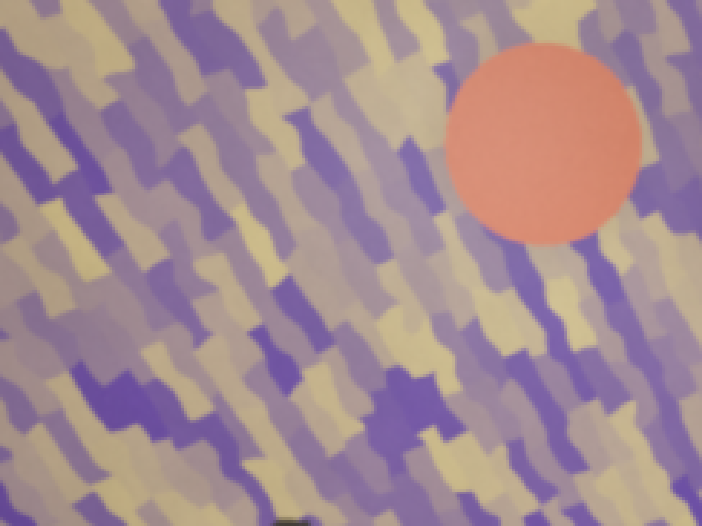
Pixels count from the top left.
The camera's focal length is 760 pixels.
viewer distance to the coaster at pixel (542,145) - 35.7 cm
depth at the spot at (179,214) - 39.0 cm
measured distance the spot at (467,102) to the coaster at pixel (542,145) - 3.9 cm
viewer distance to the spot at (119,84) - 38.5 cm
3D distance between the spot at (179,214) and the spot at (228,294) - 4.2 cm
the spot at (467,102) depth estimate - 35.9 cm
estimated depth of the spot at (228,294) - 39.3 cm
the spot at (461,260) range from camera - 37.4 cm
